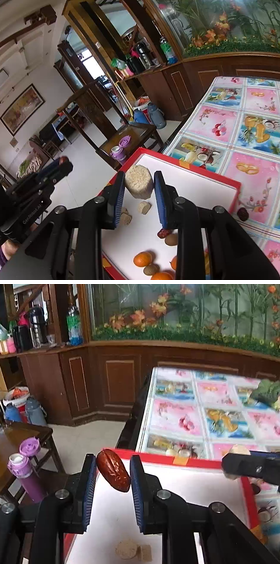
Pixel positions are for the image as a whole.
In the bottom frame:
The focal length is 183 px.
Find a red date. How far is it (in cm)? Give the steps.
Position in the image: (113, 474)
Edge pixels: (103, 477), (124, 465)
Apparent size = √((124 - 103)² + (477 - 465)²) = 24 px
True size ≈ 1.5 cm
Depth = focal length · true size / apparent size = 183 · 1.5 / 24 = 11.4 cm
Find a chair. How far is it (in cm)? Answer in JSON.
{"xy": [3, 446], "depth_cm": 76.1}
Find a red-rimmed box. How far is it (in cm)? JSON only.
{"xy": [192, 464], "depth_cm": 28.0}
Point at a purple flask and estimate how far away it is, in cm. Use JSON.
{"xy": [26, 475], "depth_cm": 43.5}
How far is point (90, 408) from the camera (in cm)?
165.2
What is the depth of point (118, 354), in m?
1.34
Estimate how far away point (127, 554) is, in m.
0.16
